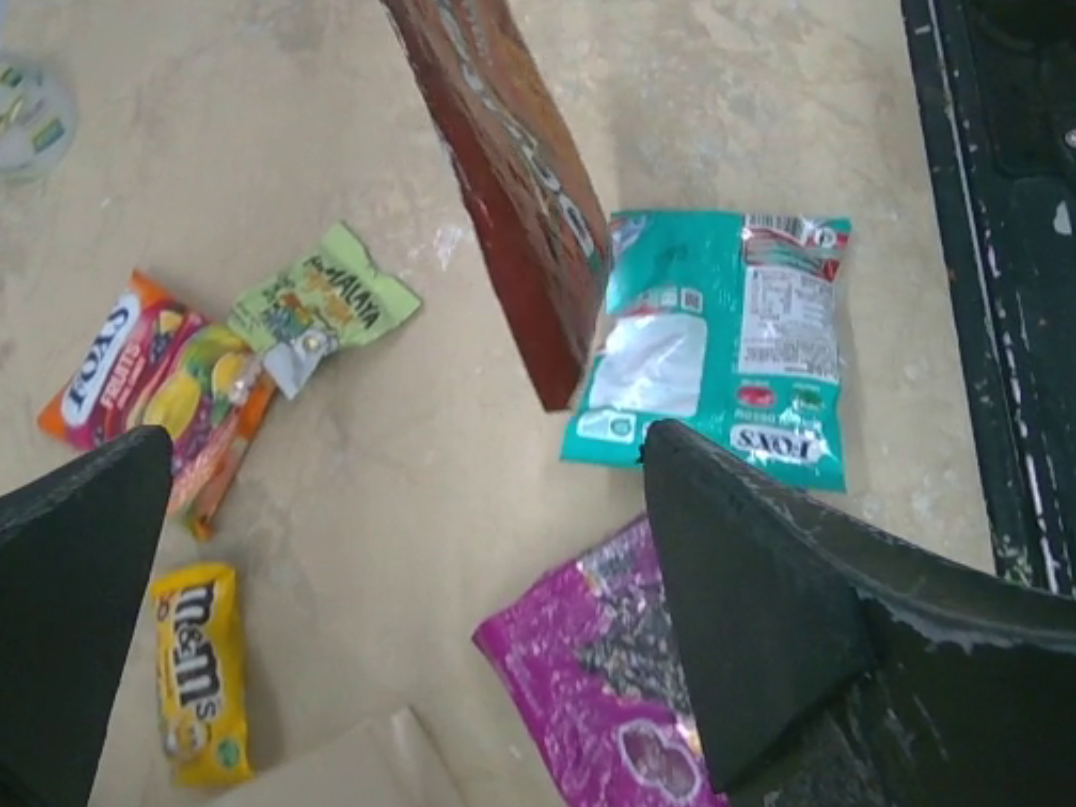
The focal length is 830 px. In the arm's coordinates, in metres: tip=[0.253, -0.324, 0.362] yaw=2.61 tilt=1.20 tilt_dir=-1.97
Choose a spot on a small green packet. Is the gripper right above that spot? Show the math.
Small green packet: at (327, 302)
Where the gripper would land: (614, 545)
Offset right in the image ≈ -0.173 m
Offset up in the image ≈ 0.155 m
Image right, in the arm's axes = (cos(yaw), sin(yaw)) = (cos(2.61), sin(2.61)) = (-0.862, 0.507)
Image up, in the arm's axes = (-sin(yaw), cos(yaw)) = (-0.507, -0.862)
Move = offset right × image right + offset up × image up = -0.173 × (-0.862, 0.507) + 0.155 × (-0.507, -0.862) = (0.071, -0.221) m
New position = tip + move = (0.253, -0.324) + (0.071, -0.221) = (0.324, -0.545) m
Length of the move = √(0.071² + (-0.221)²) = 0.232 m
Lined up (within 0.02 m)? 0.232 ≥ 0.02, so no
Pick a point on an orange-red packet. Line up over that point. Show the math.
Orange-red packet: at (167, 366)
Where the gripper would land: (614, 545)
Offset right in the image ≈ -0.275 m
Offset up in the image ≈ 0.117 m
Image right, in the arm's axes = (cos(yaw), sin(yaw)) = (cos(2.61), sin(2.61)) = (-0.862, 0.507)
Image up, in the arm's axes = (-sin(yaw), cos(yaw)) = (-0.507, -0.862)
Move = offset right × image right + offset up × image up = -0.275 × (-0.862, 0.507) + 0.117 × (-0.507, -0.862) = (0.178, -0.240) m
New position = tip + move = (0.253, -0.324) + (0.178, -0.240) = (0.431, -0.564) m
Length of the move = √(0.178² + (-0.240)²) = 0.299 m
Lined up to begin with (within 0.02 m)? 0.299 ≥ 0.02, so no
